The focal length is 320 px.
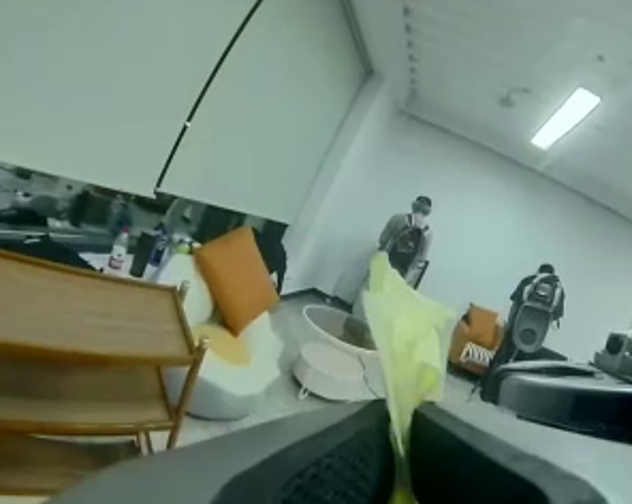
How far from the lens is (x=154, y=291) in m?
0.852

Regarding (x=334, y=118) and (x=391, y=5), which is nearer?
(x=391, y=5)

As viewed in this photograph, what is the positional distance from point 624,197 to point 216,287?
475.2cm

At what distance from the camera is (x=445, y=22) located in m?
2.213

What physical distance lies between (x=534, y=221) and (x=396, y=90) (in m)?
2.396

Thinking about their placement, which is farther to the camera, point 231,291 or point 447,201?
point 447,201

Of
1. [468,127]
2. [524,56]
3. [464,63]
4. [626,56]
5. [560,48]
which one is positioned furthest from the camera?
[468,127]

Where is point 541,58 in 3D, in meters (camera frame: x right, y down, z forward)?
(1.708, -1.577, 1.917)

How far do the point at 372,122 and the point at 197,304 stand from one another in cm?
266.7

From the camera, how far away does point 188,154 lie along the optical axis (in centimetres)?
173.7

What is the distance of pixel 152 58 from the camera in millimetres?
1257

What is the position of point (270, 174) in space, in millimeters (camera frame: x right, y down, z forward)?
(-369, -607, 2542)

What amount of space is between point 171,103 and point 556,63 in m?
2.679

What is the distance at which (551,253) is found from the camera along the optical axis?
11.095 ft

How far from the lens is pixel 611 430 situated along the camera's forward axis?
0.460 ft

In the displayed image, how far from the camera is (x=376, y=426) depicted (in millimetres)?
93

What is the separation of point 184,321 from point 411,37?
10.352 feet

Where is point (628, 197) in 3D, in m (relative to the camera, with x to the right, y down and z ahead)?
(3.980, -0.727, 2.914)

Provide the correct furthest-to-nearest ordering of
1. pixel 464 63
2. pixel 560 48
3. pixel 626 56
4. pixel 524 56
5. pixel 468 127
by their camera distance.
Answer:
pixel 468 127 → pixel 464 63 → pixel 524 56 → pixel 560 48 → pixel 626 56

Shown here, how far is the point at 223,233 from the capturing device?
2481 millimetres

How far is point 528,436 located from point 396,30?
327.4 centimetres

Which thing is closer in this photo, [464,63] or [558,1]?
[558,1]

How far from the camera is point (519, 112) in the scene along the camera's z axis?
2.802 metres
